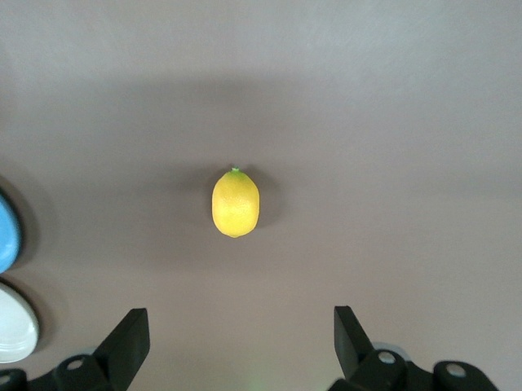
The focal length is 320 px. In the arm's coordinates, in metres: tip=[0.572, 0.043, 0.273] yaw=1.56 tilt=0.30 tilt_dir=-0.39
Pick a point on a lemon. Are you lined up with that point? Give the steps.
Lemon: pixel (234, 195)
Where the gripper would land: (276, 162)
Error right in the image: about -0.046 m
Error up in the image: about -0.023 m
Image right, in the arm's axes = (cos(yaw), sin(yaw)) = (cos(1.56), sin(1.56)) = (0.011, 1.000)
Image up, in the arm's axes = (-sin(yaw), cos(yaw)) = (-1.000, 0.011)
Move = error right * image right + error up * image up = -0.046 * (0.011, 1.000) + (-0.023) * (-1.000, 0.011) = (0.022, -0.046) m
Target = tip + move = (0.572, 0.043) + (0.022, -0.046) = (0.594, -0.003) m
Distance to move = sqrt(0.022^2 + (-0.046)^2) = 0.051 m
Lined up (within 0.02 m)? 0.051 >= 0.02, so no
